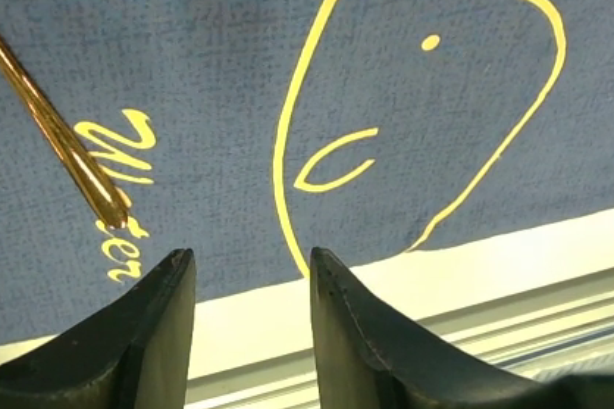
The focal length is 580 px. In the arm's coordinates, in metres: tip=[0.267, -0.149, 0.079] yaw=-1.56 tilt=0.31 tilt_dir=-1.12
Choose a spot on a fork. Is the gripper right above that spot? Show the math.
Fork: at (49, 119)
Spot straight below the gripper: (202, 127)
Offset right in the image ~ -0.047 m
Offset up in the image ~ 0.013 m
Image right, in the arm's axes = (cos(yaw), sin(yaw)) = (cos(-1.56), sin(-1.56)) = (0.011, -1.000)
Image up, in the arm's axes = (-sin(yaw), cos(yaw)) = (1.000, 0.011)
Move = offset right * image right + offset up * image up = -0.047 * (0.011, -1.000) + 0.013 * (1.000, 0.011) = (0.012, 0.047) m
New position = tip + move = (0.267, -0.149) + (0.012, 0.047) = (0.279, -0.102) m
Length of the move = sqrt(0.012**2 + 0.047**2) = 0.049 m
Lined up (within 0.02 m)? 0.049 >= 0.02, so no
